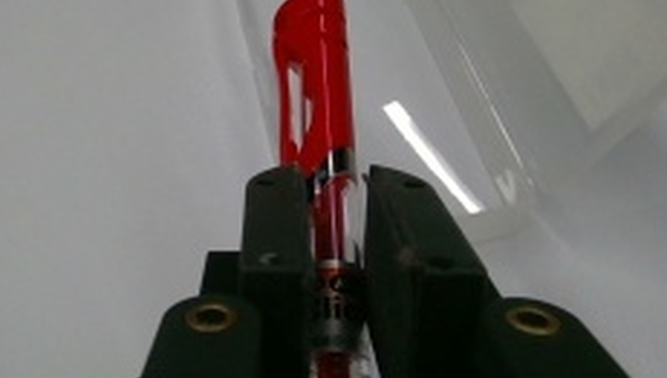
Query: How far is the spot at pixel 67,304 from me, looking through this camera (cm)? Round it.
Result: About 19 centimeters.
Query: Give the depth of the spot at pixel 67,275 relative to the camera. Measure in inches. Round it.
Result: About 8 inches.
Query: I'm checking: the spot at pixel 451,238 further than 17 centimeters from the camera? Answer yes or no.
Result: No.
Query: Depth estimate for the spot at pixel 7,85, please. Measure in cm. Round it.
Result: About 24 centimeters.
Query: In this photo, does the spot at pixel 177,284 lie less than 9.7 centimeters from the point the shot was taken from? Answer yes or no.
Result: No.
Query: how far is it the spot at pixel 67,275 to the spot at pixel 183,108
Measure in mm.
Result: About 75 millimeters.
